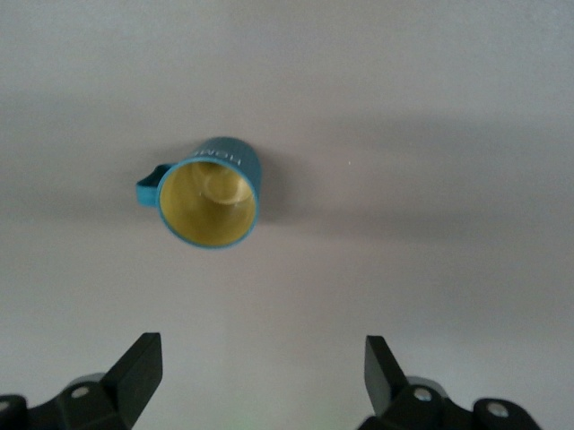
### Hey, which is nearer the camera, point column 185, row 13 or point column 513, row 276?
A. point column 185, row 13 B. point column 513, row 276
A

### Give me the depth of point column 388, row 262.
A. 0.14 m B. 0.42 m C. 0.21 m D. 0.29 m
B

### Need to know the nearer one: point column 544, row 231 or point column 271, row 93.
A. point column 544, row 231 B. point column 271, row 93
B

